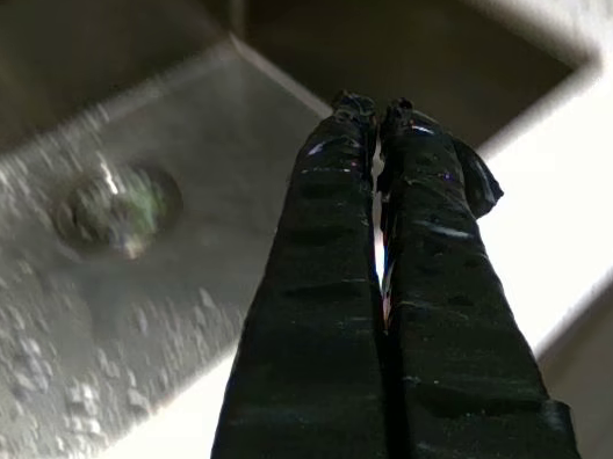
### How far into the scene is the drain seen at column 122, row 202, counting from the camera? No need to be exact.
From where the picture was taken, the drain seen at column 122, row 202 is about 70 cm away.

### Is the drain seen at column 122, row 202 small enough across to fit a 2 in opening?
No.

